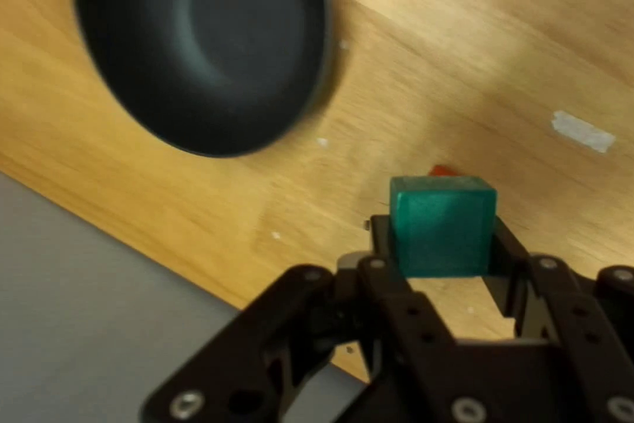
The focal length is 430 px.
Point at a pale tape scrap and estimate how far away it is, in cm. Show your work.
Location: (584, 132)
Edge pixels: (553, 118), (611, 146)
Apparent span = sqrt((611 - 553)^2 + (146 - 118)^2) = 64 px
Real span ≈ 4.2 cm
Distance = focal length * real span / apparent span = 430 * 4.2 / 64 = 28.2 cm
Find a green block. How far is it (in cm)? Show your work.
Location: (444, 231)
Edge pixels: (391, 227), (495, 227)
Apparent span = 495 - 391 = 104 px
Real span ≈ 3.7 cm
Distance = focal length * real span / apparent span = 430 * 3.7 / 104 = 15.3 cm
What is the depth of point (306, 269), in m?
0.12
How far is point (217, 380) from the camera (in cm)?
8.1
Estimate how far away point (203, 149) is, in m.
0.29
